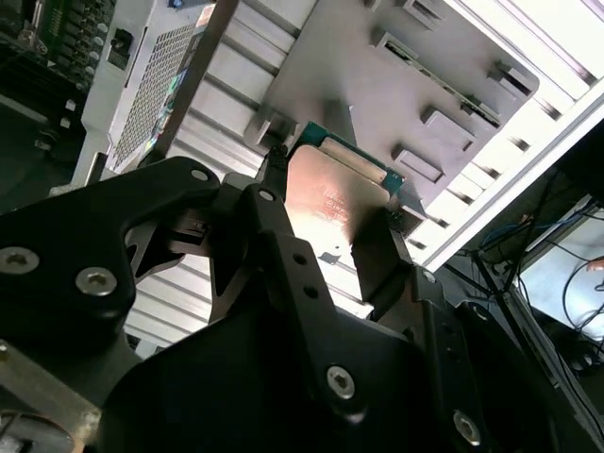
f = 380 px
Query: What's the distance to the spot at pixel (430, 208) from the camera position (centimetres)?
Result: 43.8 centimetres from the camera.
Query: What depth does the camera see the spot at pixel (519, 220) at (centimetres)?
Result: Its depth is about 141.0 centimetres.
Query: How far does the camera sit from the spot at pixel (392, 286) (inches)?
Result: I'd estimate 5.0 inches.
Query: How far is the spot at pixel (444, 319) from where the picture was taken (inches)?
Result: Roughly 3.7 inches from the viewpoint.
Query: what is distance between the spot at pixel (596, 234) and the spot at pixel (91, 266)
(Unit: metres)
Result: That's roughly 1.605 metres.
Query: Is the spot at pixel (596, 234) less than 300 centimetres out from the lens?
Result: yep
